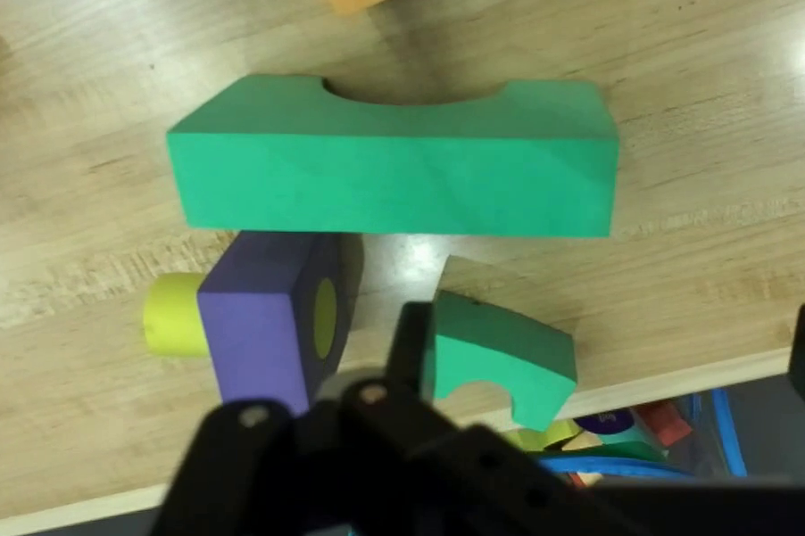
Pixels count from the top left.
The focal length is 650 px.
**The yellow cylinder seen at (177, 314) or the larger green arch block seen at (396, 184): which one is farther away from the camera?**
The yellow cylinder

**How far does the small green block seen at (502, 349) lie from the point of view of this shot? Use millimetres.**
325 millimetres

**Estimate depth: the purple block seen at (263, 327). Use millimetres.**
258 millimetres

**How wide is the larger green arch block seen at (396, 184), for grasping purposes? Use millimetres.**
48 millimetres

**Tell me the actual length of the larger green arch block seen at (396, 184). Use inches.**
6.0 inches

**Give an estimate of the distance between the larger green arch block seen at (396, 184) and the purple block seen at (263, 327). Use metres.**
0.084 metres

